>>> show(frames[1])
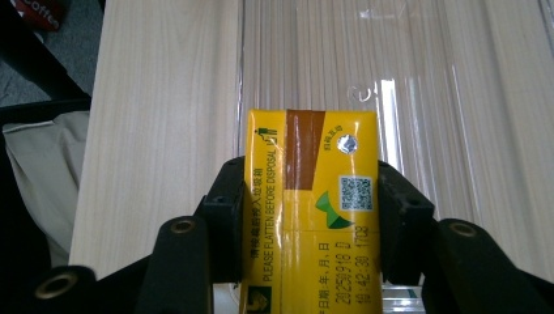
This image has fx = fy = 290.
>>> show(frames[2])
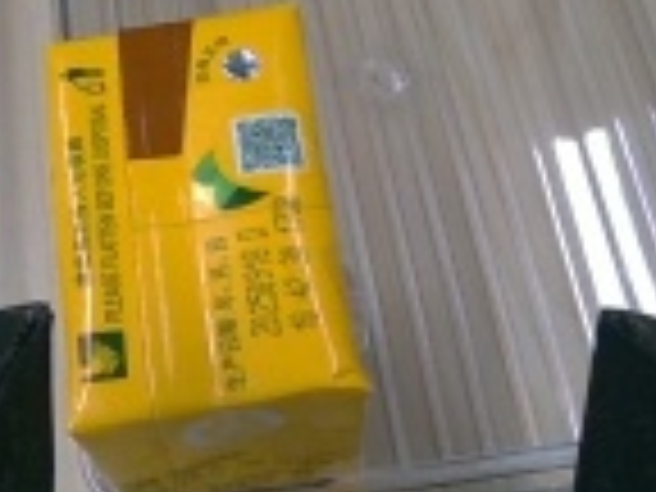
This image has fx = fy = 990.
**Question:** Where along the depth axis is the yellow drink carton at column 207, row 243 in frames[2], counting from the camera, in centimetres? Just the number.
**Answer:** 13.6

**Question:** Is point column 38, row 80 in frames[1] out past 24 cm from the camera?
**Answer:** yep

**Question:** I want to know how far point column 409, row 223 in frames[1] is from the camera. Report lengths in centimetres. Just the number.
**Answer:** 6.5

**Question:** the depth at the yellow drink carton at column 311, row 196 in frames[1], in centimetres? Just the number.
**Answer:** 7.0

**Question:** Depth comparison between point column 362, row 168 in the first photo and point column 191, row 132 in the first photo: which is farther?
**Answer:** point column 191, row 132 in the first photo

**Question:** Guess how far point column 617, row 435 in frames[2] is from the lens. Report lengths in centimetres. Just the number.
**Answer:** 9.4

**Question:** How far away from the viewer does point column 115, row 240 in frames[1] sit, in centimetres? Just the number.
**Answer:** 19.4

